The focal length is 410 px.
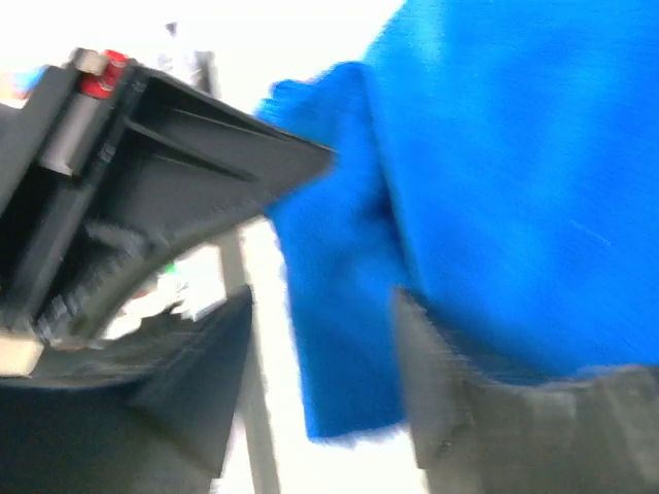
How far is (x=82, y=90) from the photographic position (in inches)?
5.30

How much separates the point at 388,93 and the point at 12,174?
12.6 cm

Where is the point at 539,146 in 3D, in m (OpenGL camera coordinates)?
(0.055, 0.027, -0.110)

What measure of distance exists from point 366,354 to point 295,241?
0.053 m

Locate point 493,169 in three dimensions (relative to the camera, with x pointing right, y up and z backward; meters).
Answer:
(0.048, 0.023, -0.123)

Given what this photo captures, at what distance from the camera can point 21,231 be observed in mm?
129

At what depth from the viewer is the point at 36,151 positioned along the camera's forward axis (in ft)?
0.405

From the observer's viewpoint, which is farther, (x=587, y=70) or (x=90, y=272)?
(x=90, y=272)

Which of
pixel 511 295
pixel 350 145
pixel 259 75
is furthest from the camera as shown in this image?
pixel 259 75

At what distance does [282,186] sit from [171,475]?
110mm

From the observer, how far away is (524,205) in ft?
0.380

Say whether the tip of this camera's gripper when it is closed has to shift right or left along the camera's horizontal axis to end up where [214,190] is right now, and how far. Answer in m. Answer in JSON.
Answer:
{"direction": "left", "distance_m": 0.043}

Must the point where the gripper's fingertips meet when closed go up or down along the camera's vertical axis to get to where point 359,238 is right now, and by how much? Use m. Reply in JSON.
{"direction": "up", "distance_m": 0.021}

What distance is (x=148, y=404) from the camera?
68 mm

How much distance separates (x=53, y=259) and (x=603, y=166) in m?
0.158

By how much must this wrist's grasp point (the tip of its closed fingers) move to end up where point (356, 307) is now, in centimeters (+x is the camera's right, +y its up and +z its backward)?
(1.3, -0.6, -1.2)

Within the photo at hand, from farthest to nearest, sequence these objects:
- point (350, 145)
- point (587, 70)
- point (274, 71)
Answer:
point (274, 71), point (350, 145), point (587, 70)

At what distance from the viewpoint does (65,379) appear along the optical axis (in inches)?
2.61

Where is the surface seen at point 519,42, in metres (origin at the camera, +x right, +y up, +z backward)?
(0.050, 0.056, -0.111)

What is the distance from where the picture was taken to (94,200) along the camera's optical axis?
0.444ft

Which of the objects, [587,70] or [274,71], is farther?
[274,71]

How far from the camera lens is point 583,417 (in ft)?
0.128

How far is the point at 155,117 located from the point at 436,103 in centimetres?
10.5

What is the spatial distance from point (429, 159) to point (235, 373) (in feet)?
0.312

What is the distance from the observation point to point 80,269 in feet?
0.442

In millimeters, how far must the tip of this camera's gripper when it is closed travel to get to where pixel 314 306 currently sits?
15

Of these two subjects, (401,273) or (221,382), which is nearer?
(221,382)
